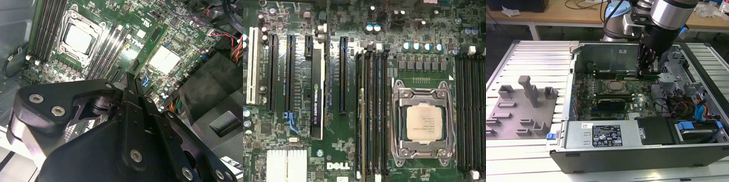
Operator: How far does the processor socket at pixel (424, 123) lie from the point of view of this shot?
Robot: ~31.6 centimeters
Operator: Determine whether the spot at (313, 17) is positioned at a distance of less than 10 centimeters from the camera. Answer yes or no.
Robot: No
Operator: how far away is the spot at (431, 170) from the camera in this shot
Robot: ~31.9 centimeters
